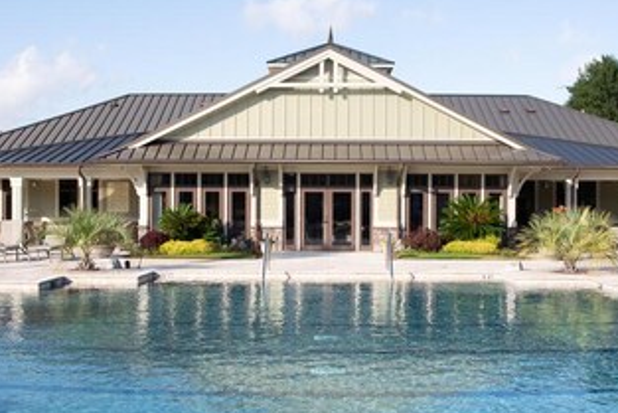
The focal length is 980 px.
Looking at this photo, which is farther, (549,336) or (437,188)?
(437,188)

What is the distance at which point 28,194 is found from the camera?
3509cm

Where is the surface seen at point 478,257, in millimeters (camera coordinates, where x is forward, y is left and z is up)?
(28003, -4875, -1475)

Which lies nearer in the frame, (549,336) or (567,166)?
(549,336)

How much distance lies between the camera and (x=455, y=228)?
2963cm

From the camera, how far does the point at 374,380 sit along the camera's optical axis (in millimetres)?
10496

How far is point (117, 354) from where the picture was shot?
12115 mm

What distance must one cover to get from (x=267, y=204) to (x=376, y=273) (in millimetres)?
9840

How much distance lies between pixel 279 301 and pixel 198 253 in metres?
11.2

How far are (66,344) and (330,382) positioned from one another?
417 centimetres

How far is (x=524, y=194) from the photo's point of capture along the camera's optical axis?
34.4 metres

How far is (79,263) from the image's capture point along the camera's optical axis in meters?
23.4

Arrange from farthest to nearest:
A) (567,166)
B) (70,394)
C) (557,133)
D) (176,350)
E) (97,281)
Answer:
(557,133)
(567,166)
(97,281)
(176,350)
(70,394)

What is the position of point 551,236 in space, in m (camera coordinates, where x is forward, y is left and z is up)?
(23.04, -5.74, -0.70)

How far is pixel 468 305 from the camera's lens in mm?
17169

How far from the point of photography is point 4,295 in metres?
18.5

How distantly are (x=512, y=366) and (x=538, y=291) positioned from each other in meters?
8.49

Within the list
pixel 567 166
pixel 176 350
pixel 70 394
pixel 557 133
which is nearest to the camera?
pixel 70 394

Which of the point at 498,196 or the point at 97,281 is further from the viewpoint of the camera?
the point at 498,196

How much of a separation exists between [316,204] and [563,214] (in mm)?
9464

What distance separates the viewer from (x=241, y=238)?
31377 millimetres

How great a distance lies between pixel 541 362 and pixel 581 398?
1.87 meters

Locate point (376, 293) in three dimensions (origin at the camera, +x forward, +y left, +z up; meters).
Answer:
(19.02, -1.31, -1.69)
